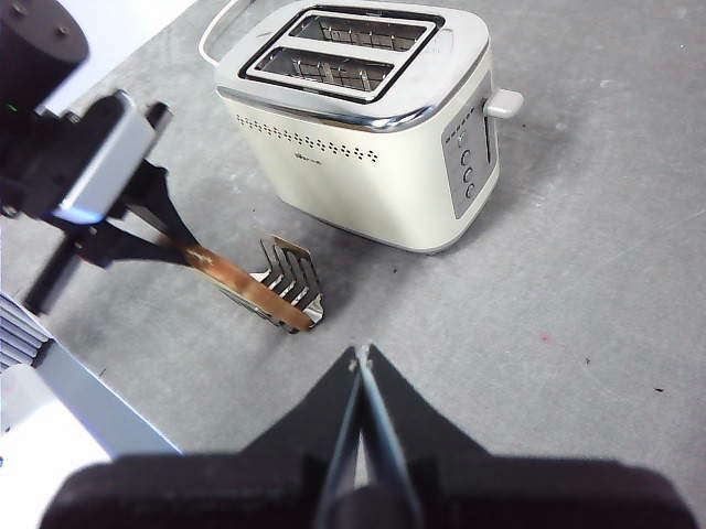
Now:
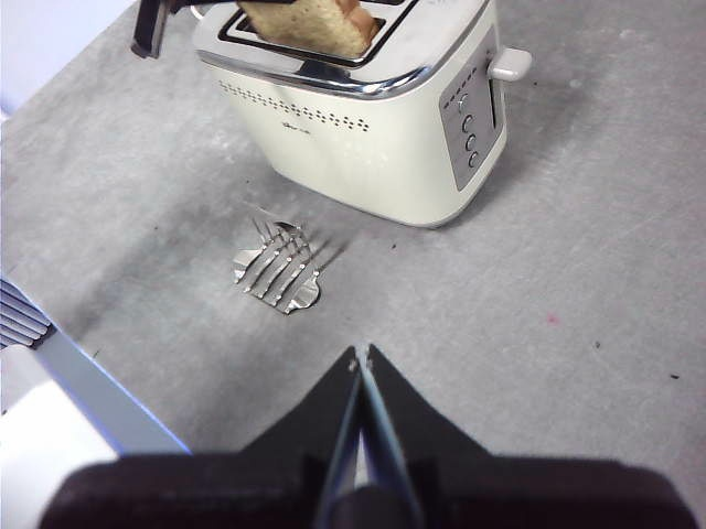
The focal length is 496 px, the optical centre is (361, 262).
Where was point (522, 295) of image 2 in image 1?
[516, 316]
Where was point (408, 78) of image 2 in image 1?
[414, 115]
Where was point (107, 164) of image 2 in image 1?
hidden
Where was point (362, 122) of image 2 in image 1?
[371, 153]
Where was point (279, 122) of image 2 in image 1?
[292, 154]
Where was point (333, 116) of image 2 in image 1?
[345, 147]
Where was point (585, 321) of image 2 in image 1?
[575, 339]
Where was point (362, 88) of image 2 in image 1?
[372, 123]
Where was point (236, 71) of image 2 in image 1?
[254, 105]
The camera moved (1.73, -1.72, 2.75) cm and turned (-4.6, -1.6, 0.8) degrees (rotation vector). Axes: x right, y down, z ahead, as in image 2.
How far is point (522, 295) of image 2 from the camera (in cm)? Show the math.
Same point in image 1: (516, 316)
Lens distortion: small
Without the rotation = (516, 316) rotated by (4.6, 1.6, -0.8) degrees = (531, 274)
Disparity in y = 274 - 295 = -21 px
Pixels from centre = 274 - 262 = 12 px
Depth = (focal length * move down - pixels from centre * move ahead) / disparity = (496 * (-1.72) - 12 * 2.75) / (-21) = (-853.12 - 33) / (-21) = -886.12 / (-21) = 42.2 cm
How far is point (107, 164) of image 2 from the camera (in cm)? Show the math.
Same point in image 1: hidden, so can't triangulate
Depth by eye: about 68.1 cm
